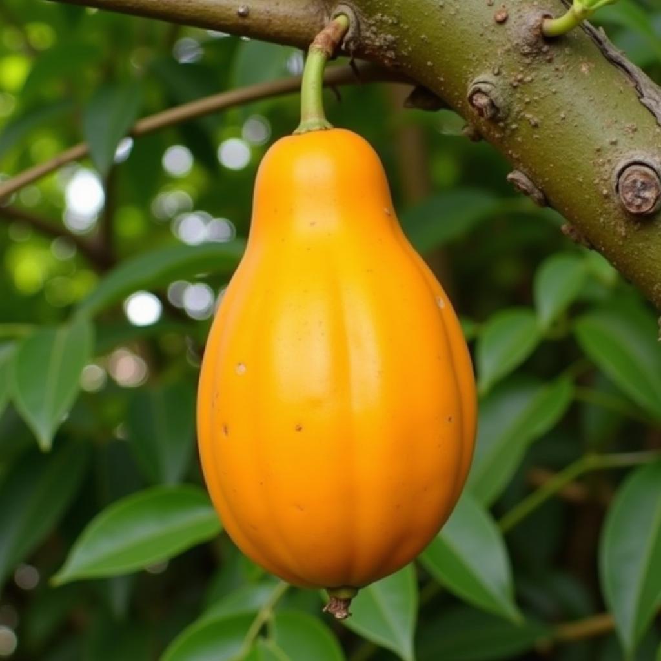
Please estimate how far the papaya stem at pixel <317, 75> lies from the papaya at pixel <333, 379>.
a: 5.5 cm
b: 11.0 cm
b: 11.0 cm
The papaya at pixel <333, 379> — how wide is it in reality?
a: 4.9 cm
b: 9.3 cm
b: 9.3 cm
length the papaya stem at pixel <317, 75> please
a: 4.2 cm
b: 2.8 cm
a: 4.2 cm
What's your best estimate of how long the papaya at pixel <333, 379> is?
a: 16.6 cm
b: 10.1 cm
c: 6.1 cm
a: 16.6 cm
